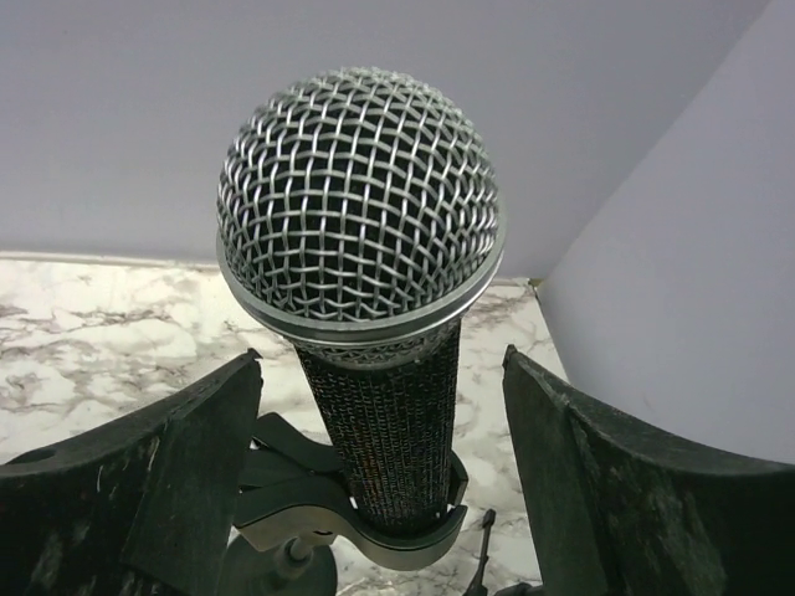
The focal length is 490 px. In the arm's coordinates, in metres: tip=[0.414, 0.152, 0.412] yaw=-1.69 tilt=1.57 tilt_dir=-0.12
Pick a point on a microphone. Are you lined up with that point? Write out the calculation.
Microphone: at (360, 204)
Where the gripper would land if it went straight down: (338, 457)
Error right in the picture ≈ -0.021 m (measured in the arm's xy plane; from this camera angle, the point appears right of the landing spot)
Error up in the picture ≈ -0.023 m (measured in the arm's xy plane; from this camera angle, the point appears above the landing spot)
Picture right, in the arm's axes = (cos(yaw), sin(yaw)) = (cos(-1.69), sin(-1.69)) = (-0.119, -0.993)
Picture up, in the arm's axes = (-sin(yaw), cos(yaw)) = (0.993, -0.119)
Move = error right * picture right + error up * picture up = -0.021 * (-0.119, -0.993) + (-0.023) * (0.993, -0.119) = (-0.020, 0.024) m
Target = tip + move = (0.414, 0.152) + (-0.020, 0.024) = (0.394, 0.176) m
Distance to move = sqrt((-0.020)^2 + 0.024^2) = 0.031 m
Lined up (within 0.02 m)? 0.031 >= 0.02, so no
